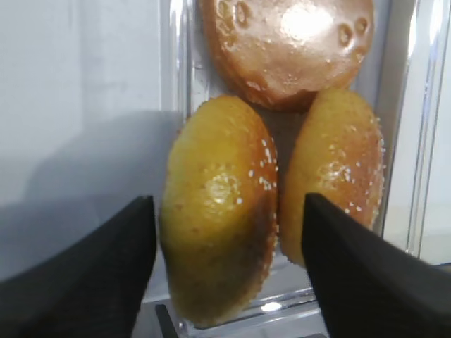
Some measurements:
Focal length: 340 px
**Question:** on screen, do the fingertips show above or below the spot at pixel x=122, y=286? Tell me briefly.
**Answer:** The fingertips appear above the spot at pixel x=122, y=286 in the picture.

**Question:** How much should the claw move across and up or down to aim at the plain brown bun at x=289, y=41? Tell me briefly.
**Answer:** 3.1 cm right and 5.9 cm up, then it's aligned.

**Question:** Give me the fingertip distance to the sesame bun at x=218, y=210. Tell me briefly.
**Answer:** 1.8 cm from the fingertips.

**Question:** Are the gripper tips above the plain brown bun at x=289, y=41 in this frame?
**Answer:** No.

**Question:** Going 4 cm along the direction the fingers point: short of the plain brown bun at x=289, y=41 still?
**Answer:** yes

